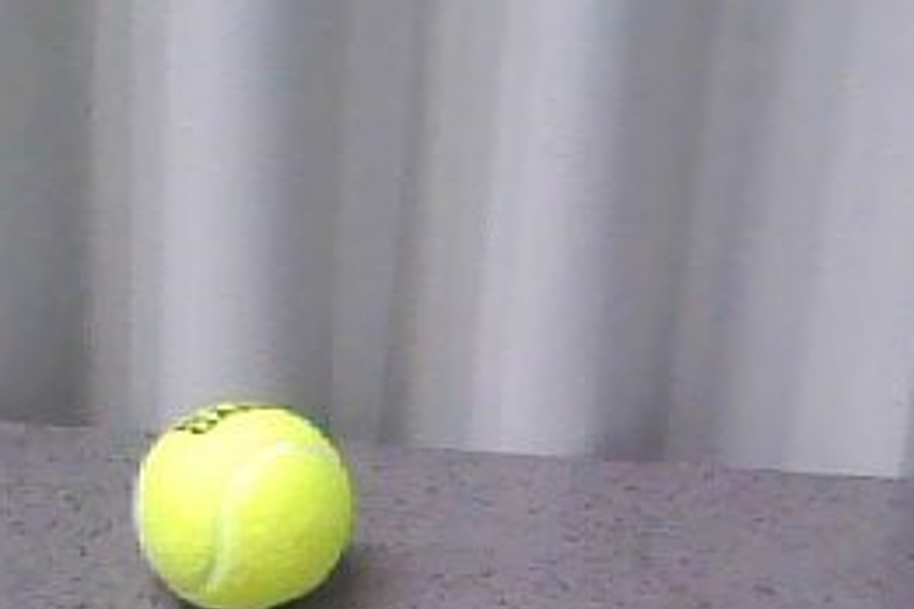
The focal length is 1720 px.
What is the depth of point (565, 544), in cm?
61.8
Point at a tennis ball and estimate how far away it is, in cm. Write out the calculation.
Pixel: (239, 491)
Opposite edges: (134, 509), (351, 509)
Size in the image = 351 - 134 = 217 px
True size ≈ 6.7 cm
Depth = focal length * true size / size in the image = 1720 * 6.7 / 217 = 53.1 cm
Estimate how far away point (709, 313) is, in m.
0.705
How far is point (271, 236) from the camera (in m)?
0.673
